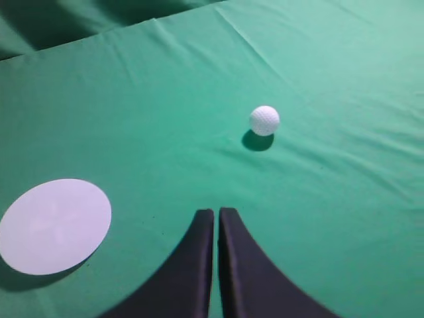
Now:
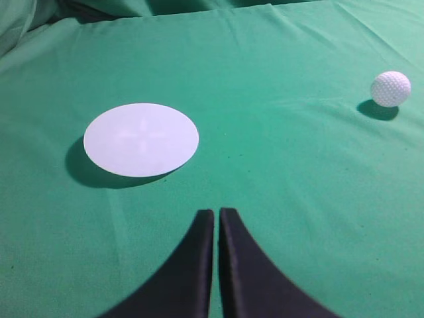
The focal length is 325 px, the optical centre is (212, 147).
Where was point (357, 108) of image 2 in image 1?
[241, 141]
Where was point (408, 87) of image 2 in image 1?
[277, 120]
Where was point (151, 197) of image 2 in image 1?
[78, 286]
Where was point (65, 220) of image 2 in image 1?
out of view
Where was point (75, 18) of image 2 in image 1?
out of view
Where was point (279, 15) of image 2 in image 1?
[164, 33]
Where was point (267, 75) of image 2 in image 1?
[163, 116]
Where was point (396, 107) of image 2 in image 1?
[272, 134]
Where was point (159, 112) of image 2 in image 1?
[67, 188]
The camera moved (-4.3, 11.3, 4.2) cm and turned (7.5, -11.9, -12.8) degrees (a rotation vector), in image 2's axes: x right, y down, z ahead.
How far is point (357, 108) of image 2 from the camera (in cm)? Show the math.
Match in image 1: (241, 141)
Lens distortion: small
Corrected for the turn = (241, 141) rotated by (-7.5, 11.9, 12.8) degrees = (307, 199)
Disparity in y = 199 - 108 = 91 px
Pixels from centre = 199 - 147 = 52 px
Depth = (focal length * move down - pixels from centre * move ahead) / disparity = (325 * 11.3 - 52 * 4.2) / 91 = (3672.5 - 218.4) / 91 = 3454.1 / 91 = 38.0 cm
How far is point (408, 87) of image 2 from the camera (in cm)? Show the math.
Match in image 1: (277, 120)
Lens distortion: small
Corrected for the turn = (277, 120) rotated by (-7.5, 11.9, 12.8) degrees = (351, 186)
Disparity in y = 186 - 87 = 99 px
Pixels from centre = 186 - 147 = 39 px
Depth = (focal length * move down - pixels from centre * move ahead) / disparity = (325 * 11.3 - 39 * 4.2) / 99 = (3672.5 - 163.8) / 99 = 3508.7 / 99 = 35.4 cm
